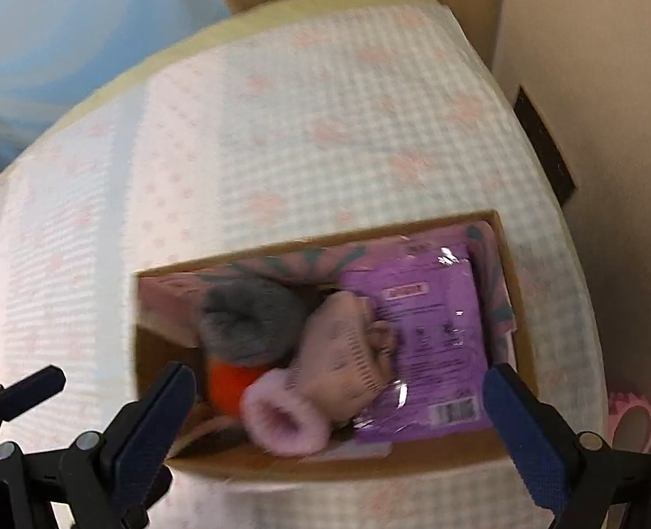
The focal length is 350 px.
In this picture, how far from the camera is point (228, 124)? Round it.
45 cm
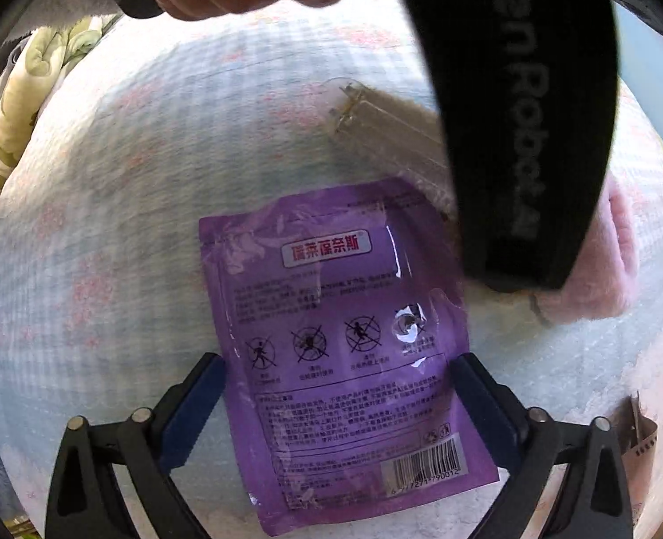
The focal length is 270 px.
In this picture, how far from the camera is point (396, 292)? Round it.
11 cm
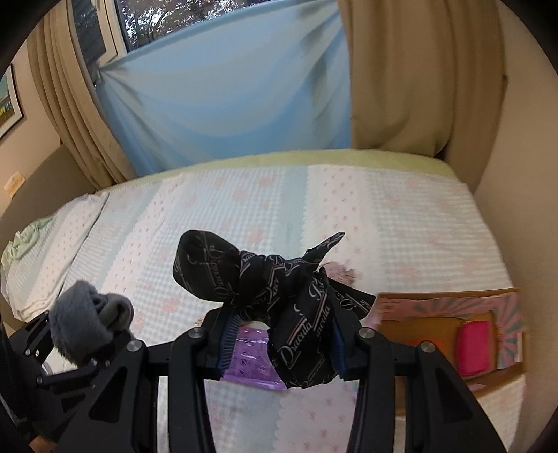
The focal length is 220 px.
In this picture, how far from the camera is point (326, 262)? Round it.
43 cm
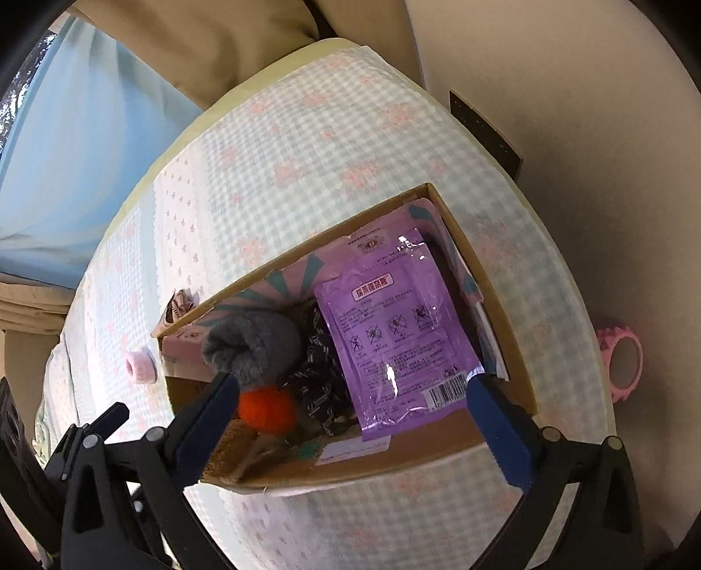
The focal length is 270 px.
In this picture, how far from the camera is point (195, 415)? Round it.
7 cm
